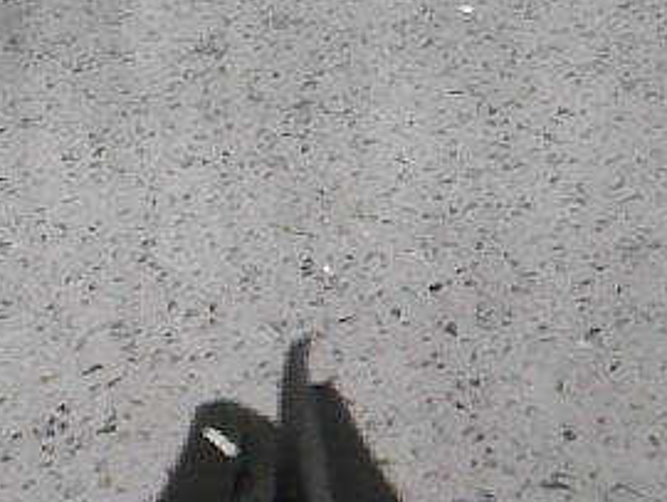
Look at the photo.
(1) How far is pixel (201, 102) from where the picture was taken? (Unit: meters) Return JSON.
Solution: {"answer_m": 0.274}
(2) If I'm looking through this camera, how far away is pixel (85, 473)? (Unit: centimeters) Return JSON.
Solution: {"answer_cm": 18.8}
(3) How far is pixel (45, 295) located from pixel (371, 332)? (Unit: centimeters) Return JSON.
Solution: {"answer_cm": 6.0}
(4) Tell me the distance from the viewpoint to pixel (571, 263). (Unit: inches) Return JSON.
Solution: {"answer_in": 8.9}
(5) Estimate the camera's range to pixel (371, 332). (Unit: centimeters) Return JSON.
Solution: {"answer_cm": 21.2}
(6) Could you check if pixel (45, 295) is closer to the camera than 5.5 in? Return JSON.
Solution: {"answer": false}
